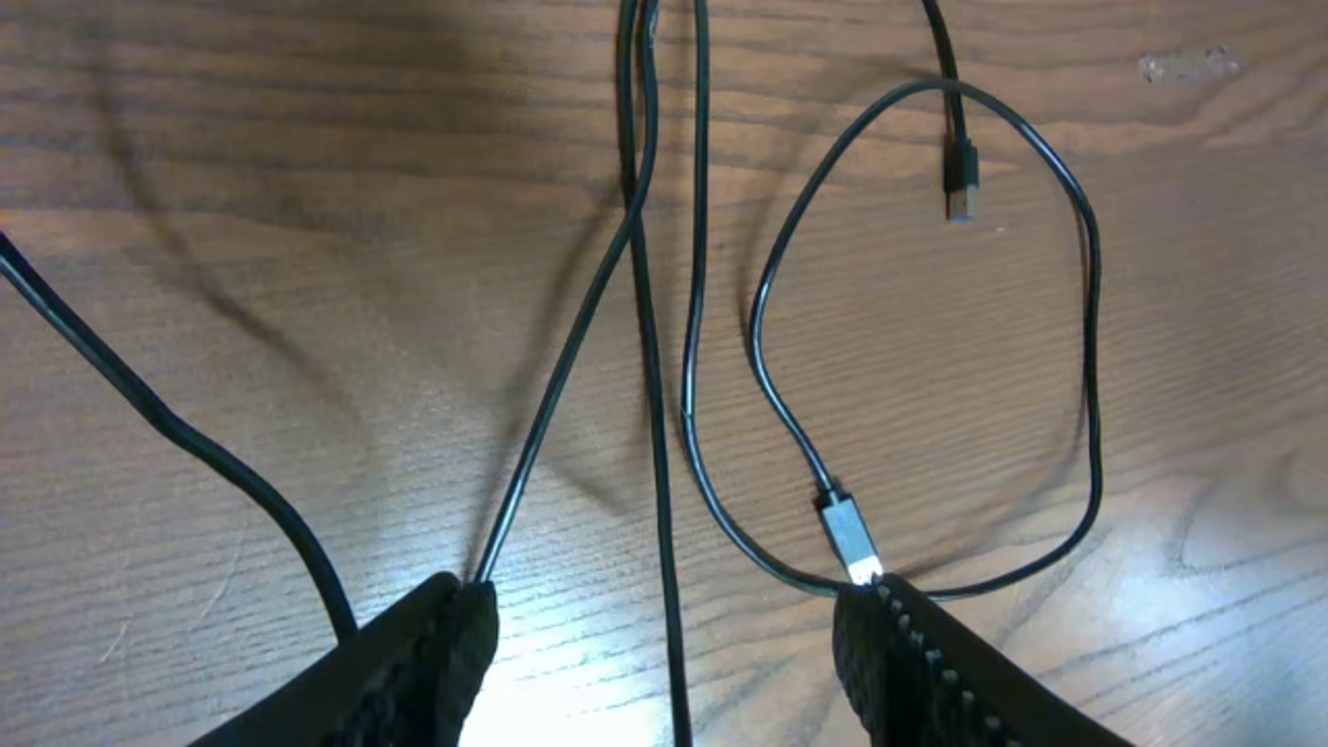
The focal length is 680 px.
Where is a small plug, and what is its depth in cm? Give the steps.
Position in the image: (961, 154)
Endpoints: (961, 140), (961, 220)
Apparent size = 220 - 140 = 80 px
True size ≈ 3.5 cm
Distance = focal length × true size / apparent size = 680 × 3.5 / 80 = 29.8 cm
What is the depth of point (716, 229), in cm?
25.7
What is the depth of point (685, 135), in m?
0.253
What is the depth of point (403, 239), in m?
0.215
